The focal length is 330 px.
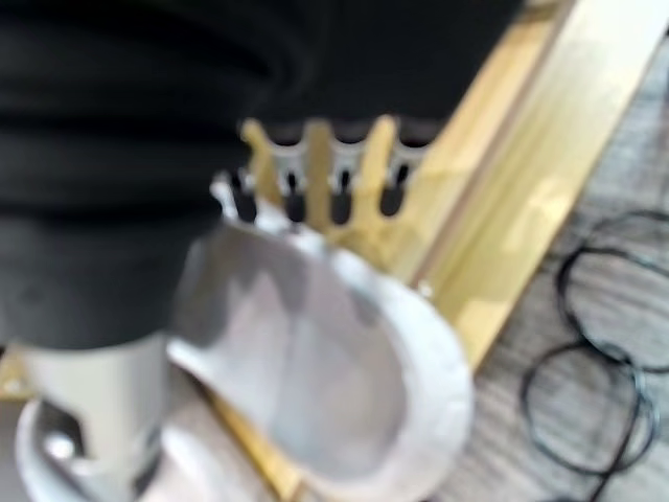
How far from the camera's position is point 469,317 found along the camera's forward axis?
32.2cm

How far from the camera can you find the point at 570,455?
0.33 m

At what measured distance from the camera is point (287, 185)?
13.5 cm

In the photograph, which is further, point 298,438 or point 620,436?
point 620,436

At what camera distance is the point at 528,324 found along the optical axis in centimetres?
38.1

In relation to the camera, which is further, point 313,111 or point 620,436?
point 620,436

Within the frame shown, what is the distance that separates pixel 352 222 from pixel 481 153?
8.9cm

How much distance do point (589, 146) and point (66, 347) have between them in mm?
395

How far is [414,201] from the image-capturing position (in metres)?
0.20

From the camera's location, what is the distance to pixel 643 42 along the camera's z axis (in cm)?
28.4

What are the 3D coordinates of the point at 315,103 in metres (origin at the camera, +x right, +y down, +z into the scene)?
(-0.001, -0.037, 0.075)

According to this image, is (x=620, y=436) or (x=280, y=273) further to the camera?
(x=620, y=436)

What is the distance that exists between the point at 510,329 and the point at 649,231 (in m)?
0.17

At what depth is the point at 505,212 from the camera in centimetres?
32.8

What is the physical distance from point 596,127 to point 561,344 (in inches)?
8.57

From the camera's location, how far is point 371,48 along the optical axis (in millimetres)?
65

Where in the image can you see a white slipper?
(335, 377)

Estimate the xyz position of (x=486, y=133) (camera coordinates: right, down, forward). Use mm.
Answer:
(83, -66, 165)
